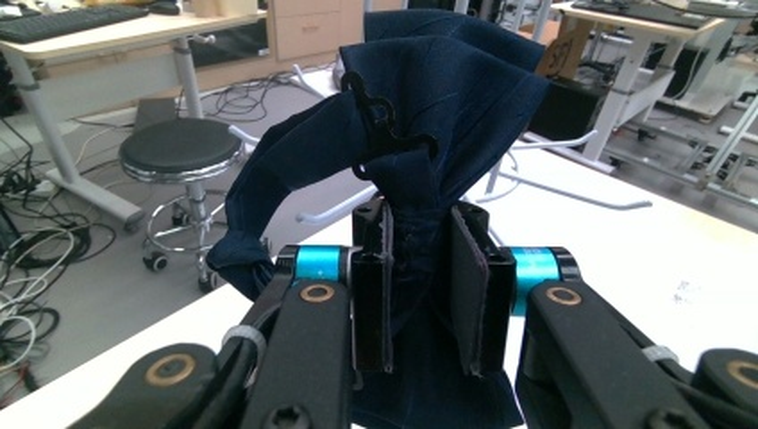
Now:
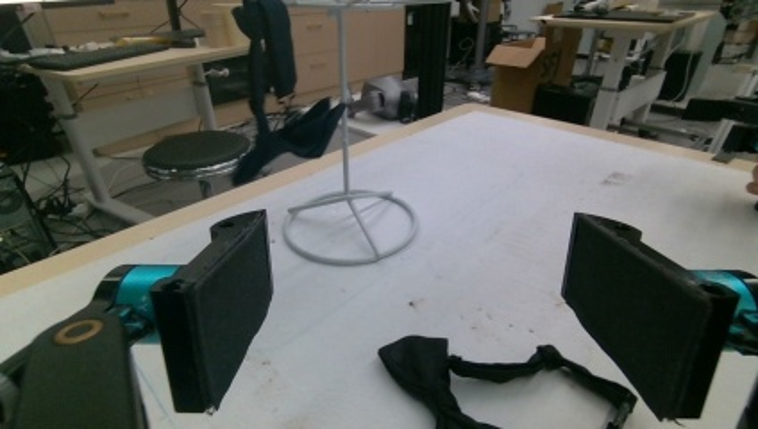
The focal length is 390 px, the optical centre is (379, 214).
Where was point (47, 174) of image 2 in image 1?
[5, 140]
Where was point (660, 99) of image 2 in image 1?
[663, 96]
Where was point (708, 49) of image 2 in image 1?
[716, 45]
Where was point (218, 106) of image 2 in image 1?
[201, 70]
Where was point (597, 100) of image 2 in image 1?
[606, 102]
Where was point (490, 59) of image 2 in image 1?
hidden
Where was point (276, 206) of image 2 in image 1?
hidden
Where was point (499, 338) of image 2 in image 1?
out of view
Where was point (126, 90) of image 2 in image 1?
hidden
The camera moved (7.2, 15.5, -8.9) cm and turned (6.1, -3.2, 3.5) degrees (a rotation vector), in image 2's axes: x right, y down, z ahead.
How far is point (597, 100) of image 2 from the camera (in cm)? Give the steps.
In image 1: (606, 102)
Lens distortion: small
Corrected for the turn = (606, 102) rotated by (-6.1, 3.2, -3.5) degrees = (623, 128)
Disparity in y = 128 − 100 = 28 px
Pixels from centre = 128 − 214 = -86 px
Depth = (focal length × move down − pixels from centre × move ahead) / disparity = (390 × 15.5 − (-86) × (-8.9)) / 28 = (6045 − 765.4) / 28 = 5279.6 / 28 = 188.6 cm
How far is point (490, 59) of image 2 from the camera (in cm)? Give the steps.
In image 1: hidden, so can't triangulate
Depth ≈ 217.4 cm
